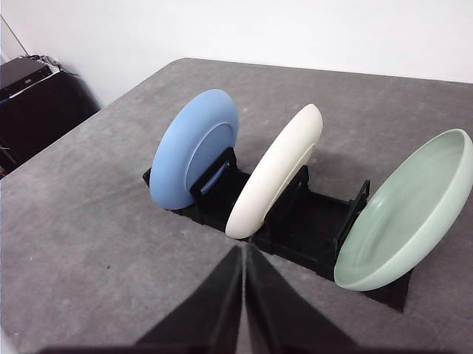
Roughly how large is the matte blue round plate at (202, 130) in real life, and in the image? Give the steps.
Actual size ≈ 18.3 cm
Opposite edges: (154, 202), (228, 97)
Size in the image = √((228 - 154)² + (202 - 97)²) = 128 px
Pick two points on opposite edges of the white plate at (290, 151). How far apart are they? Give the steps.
Actual size ≈ 16.6 cm
Opposite edges: (230, 236), (319, 111)
Size in the image = √((319 - 230)² + (236 - 111)²) = 153 px
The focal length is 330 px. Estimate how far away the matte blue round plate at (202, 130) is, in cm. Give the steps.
Depth = focal length · actual size / size in the image = 330 · 18.3 / 128 = 47.2 cm
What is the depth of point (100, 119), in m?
0.893
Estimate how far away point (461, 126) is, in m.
0.549
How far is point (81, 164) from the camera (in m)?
0.755
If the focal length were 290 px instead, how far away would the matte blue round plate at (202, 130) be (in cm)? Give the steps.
Depth = focal length · actual size / size in the image = 290 · 18.3 / 128 = 41.5 cm
